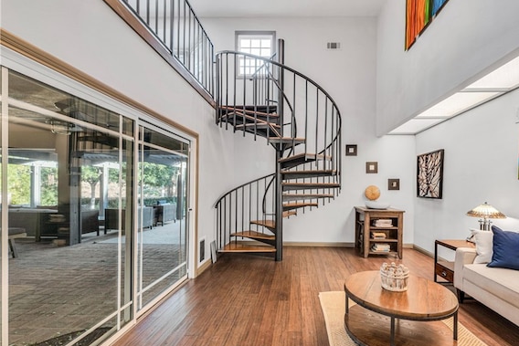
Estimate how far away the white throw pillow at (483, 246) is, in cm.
269.7
